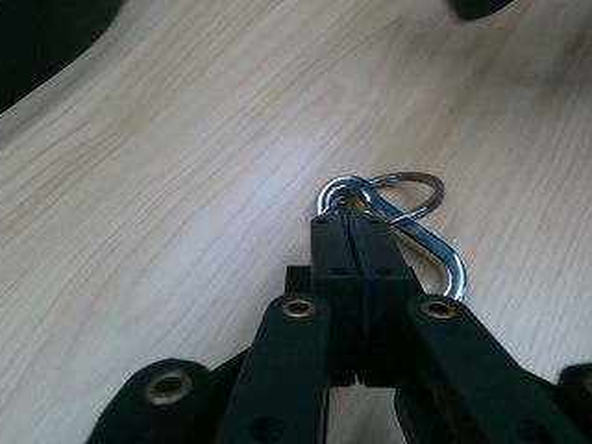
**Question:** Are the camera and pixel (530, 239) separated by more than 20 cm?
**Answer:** nope

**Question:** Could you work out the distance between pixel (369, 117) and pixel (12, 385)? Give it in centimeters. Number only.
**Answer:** 13.0

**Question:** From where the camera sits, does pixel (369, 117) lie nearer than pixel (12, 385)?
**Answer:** nope

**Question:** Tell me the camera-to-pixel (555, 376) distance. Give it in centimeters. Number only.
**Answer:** 9.7

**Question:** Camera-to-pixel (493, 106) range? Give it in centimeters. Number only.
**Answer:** 14.1

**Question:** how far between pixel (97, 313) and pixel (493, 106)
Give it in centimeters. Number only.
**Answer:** 14.4

